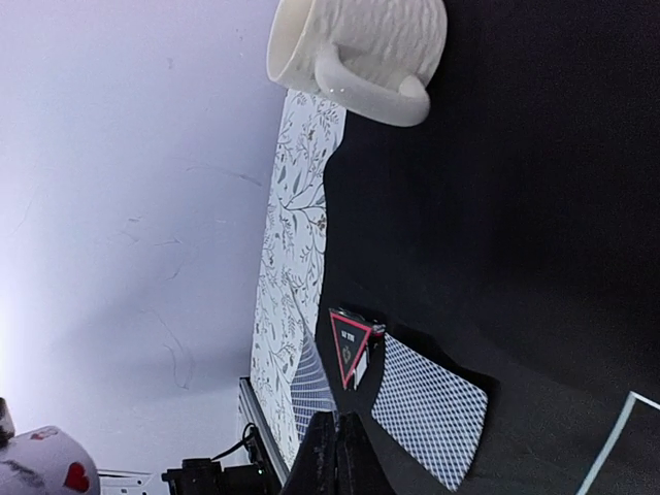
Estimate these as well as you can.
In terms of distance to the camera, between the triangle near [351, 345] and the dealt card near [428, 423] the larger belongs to the triangle.
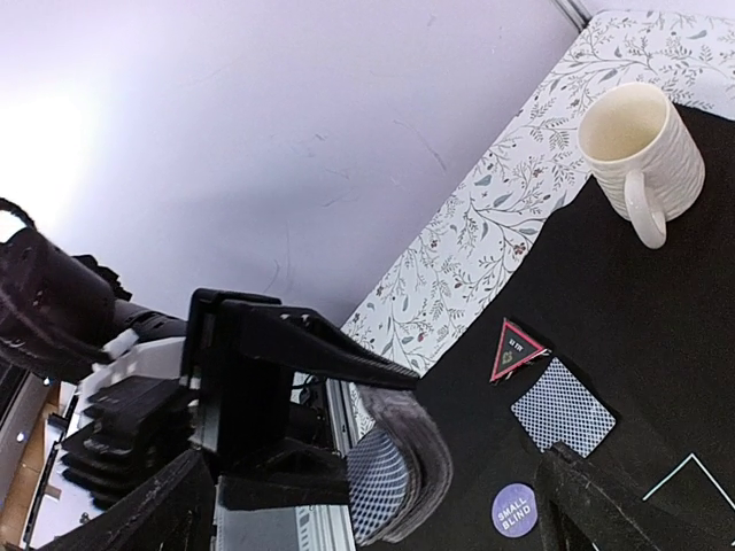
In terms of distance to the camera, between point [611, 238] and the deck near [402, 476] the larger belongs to point [611, 238].
